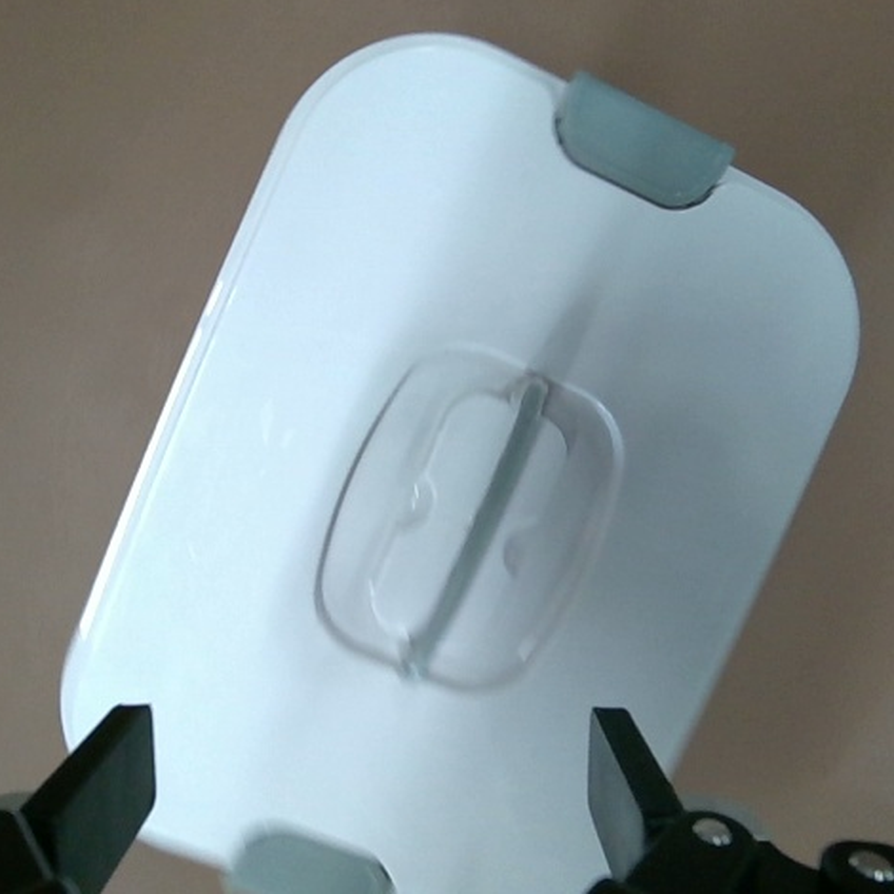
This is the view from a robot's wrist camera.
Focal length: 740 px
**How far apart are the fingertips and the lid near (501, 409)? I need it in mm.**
136 millimetres

